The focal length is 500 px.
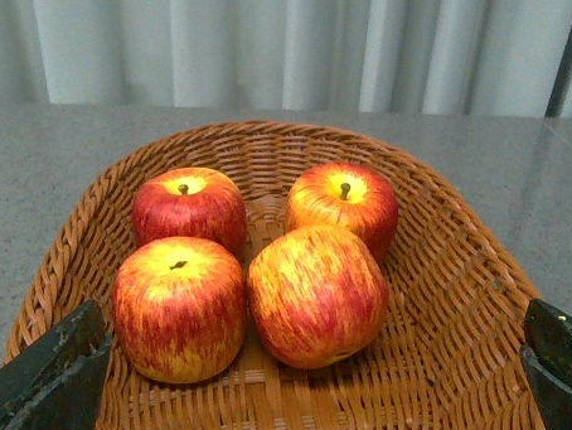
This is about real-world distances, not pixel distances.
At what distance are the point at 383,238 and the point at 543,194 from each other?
0.252 meters

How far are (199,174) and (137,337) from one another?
0.121 meters

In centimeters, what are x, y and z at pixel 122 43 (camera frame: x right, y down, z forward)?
(-21.2, -22.2, 63.5)

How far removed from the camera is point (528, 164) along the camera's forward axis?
53.1 cm

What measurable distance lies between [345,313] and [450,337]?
77 millimetres

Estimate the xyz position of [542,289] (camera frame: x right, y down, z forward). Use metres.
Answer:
(0.177, 0.051, 0.357)

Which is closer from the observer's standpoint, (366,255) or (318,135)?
(366,255)

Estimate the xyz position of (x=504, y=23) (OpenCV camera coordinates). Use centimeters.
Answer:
(27.0, -23.8, 62.7)

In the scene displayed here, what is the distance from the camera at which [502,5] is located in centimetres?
62.0

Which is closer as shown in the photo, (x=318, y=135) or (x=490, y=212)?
(x=318, y=135)

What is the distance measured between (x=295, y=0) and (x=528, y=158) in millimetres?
312

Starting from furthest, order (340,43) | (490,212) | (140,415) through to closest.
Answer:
(340,43) → (490,212) → (140,415)

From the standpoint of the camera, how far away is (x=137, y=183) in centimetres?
35.4

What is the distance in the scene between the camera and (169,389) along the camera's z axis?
0.823ft

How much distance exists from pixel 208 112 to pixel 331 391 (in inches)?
17.60

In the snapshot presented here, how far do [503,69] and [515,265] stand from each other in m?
0.471

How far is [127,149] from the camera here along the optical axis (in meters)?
0.520

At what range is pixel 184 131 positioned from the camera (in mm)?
395

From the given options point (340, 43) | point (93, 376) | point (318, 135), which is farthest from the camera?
point (340, 43)

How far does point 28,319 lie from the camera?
8.49 inches

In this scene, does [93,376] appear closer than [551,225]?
Yes

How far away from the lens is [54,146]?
520mm

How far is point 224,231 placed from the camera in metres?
0.294
